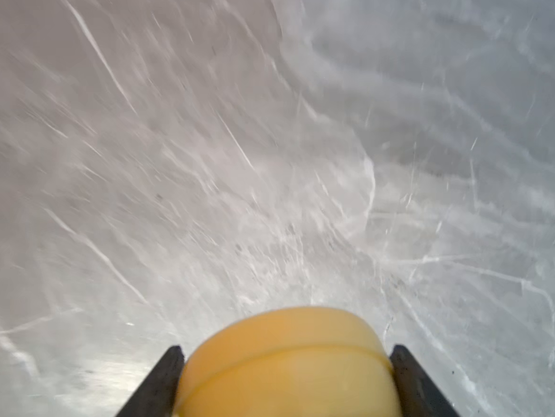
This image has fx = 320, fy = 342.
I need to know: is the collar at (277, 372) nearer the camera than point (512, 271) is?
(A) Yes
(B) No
A
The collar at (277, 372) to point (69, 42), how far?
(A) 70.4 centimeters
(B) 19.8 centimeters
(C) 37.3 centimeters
C
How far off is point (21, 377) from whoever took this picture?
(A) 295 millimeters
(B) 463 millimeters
A
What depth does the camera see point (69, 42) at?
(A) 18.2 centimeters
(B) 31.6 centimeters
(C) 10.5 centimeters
B
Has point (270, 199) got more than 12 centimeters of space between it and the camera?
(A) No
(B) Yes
B
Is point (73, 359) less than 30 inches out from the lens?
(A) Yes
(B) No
A
